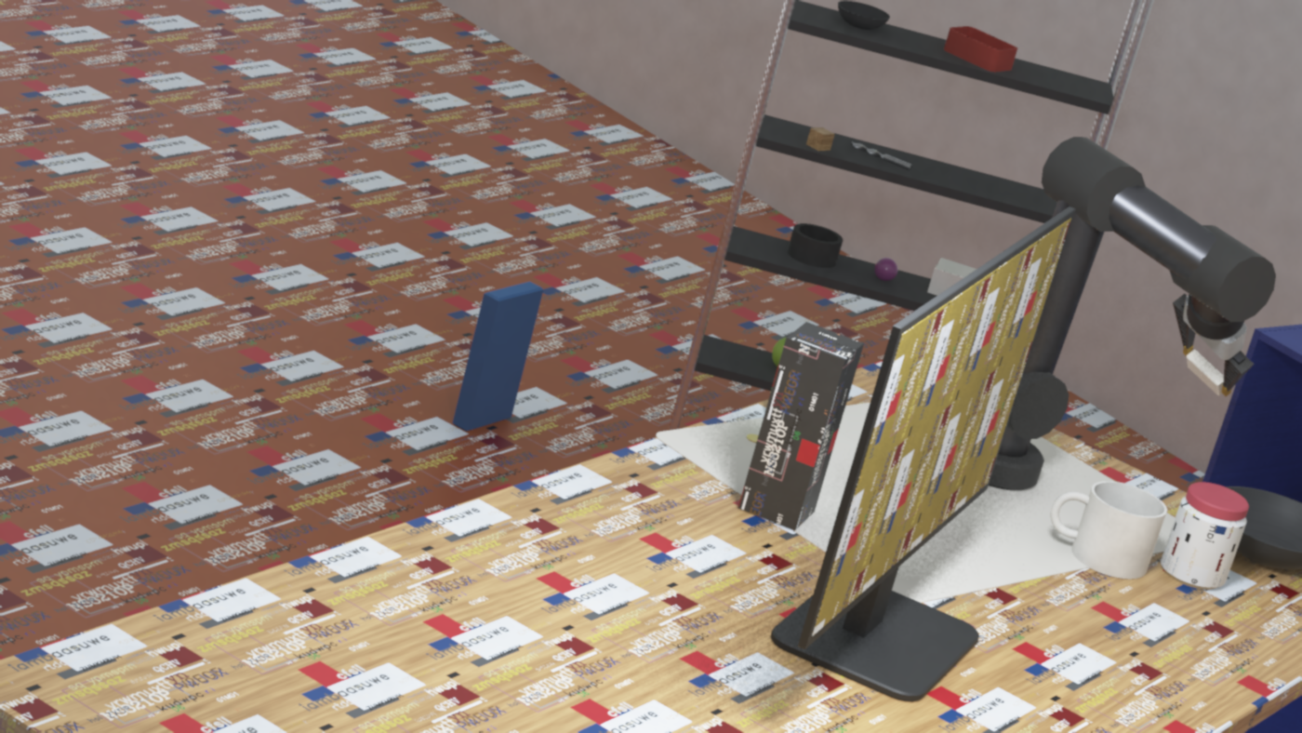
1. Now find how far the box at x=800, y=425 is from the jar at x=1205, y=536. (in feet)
About 1.7 feet, straight-line.
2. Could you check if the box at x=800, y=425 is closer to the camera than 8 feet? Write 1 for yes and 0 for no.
0
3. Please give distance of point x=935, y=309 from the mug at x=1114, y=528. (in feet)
They're about 2.3 feet apart.
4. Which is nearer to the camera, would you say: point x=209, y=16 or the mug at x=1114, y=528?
It's the mug at x=1114, y=528.
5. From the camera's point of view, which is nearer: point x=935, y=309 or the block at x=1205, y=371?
Point x=935, y=309, it seems.
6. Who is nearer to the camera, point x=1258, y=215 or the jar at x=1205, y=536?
The nearer one is the jar at x=1205, y=536.
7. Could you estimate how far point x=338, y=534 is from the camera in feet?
The camera is 17.2 feet from point x=338, y=534.
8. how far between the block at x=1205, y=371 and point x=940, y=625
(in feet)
That's roughly 2.4 feet.
